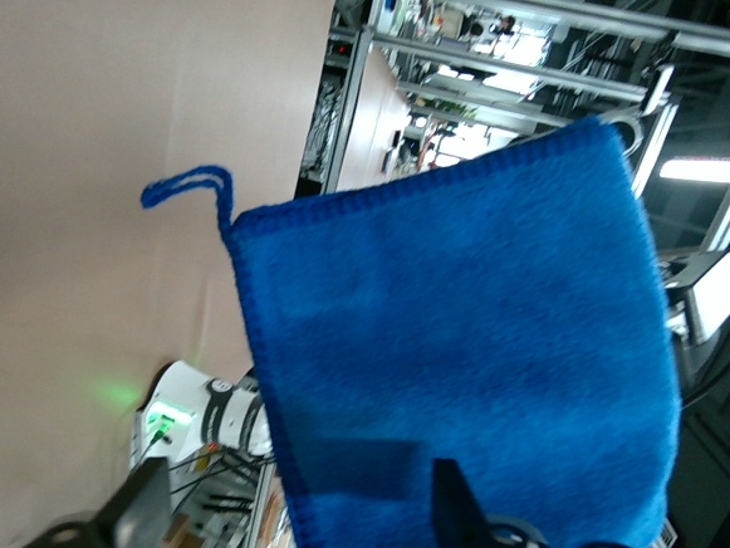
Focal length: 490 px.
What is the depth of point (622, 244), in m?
0.163
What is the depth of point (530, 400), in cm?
15.7
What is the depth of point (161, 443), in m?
0.910
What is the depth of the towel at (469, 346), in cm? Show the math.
True size ~ 13.7 cm
Opposite edges: (261, 394), (663, 303)
Size in the image = sqrt((663 - 261)**2 + (394 - 303)**2) = 412 px
Distance from the camera = focal length * true size / size in the image = 490 * 13.7 / 412 = 16.3 cm
